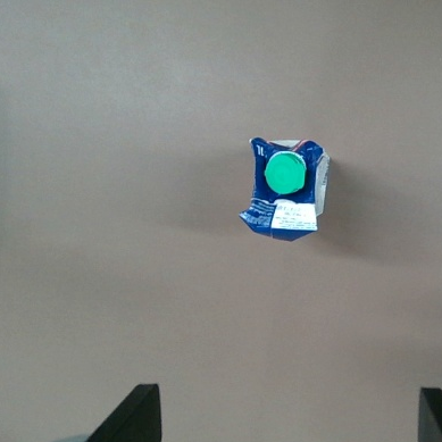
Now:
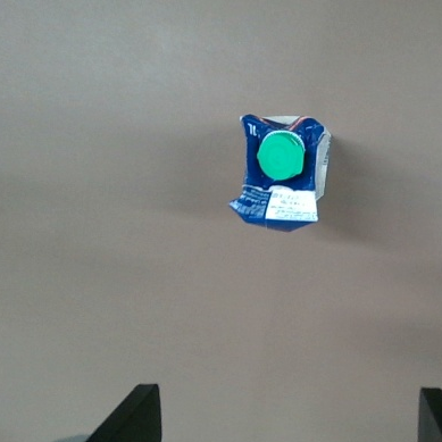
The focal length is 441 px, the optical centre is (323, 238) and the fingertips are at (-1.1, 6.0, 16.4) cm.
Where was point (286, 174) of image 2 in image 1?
[289, 188]
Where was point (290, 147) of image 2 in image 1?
[293, 165]
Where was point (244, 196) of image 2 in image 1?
[253, 207]
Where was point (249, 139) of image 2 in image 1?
[257, 158]
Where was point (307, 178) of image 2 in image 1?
[308, 193]
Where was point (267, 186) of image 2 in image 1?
[273, 200]
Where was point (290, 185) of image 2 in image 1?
[293, 199]
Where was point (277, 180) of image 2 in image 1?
[282, 194]
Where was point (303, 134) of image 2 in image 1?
[305, 155]
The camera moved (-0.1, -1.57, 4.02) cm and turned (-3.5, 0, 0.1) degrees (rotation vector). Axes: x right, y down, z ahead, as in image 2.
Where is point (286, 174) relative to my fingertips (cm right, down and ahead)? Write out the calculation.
Same point in image 1: (289, 188)
Lens distortion: small
Without the rotation = (289, 188) rotated by (3.5, 0, -0.1) degrees = (289, 161)
Shift in y = 161 − 174 = -13 px
Pixels from centre = 161 − 238 = -77 px
Depth = (focal length × move down − pixels from centre × move ahead) / shift = (441 × (-1.57) − (-77) × 4.02) / (-13) = (-692.37 − (-309.54)) / (-13) = -382.83 / (-13) = 29.4 cm
Right of the camera = (x − centre x) × depth / focal length = (286 − 323) × 29.4 / 441 = -2.5 cm
Down from the camera = (y − centre y) × depth / focal length = (174 − 238) × 29.4 / 441 = -4.3 cm
From the fingertips = (right, down, depth) − fingertips = (-2.5, -4.3, 29.4) − (-1.1, 6.0, 16.4) = (-1.4, -10.3, 13.0) cm
Between the fingers? no
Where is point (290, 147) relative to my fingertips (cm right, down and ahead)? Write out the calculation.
Same point in image 1: (293, 165)
Lens distortion: small
Without the rotation = (293, 165) rotated by (3.5, 0, -0.1) degrees = (292, 137)
Shift in y = 137 − 147 = -10 px
Pixels from centre = 137 − 238 = -101 px
Depth = (focal length × move down − pixels from centre × move ahead) / shift = (441 × (-1.57) − (-101) × 4.02) / (-10) = (-692.37 − (-406.02)) / (-10) = -286.35 / (-10) = 28.6 cm
Right of the camera = (x − centre x) × depth / focal length = (290 − 323) × 28.6 / 441 = -2.1 cm
Down from the camera = (y − centre y) × depth / focal length = (147 − 238) × 28.6 / 441 = -5.9 cm
From the fingertips = (right, down, depth) − fingertips = (-2.1, -5.9, 28.6) − (-1.1, 6.0, 16.4) = (-1.0, -11.9, 12.2) cm
Between the fingers? no
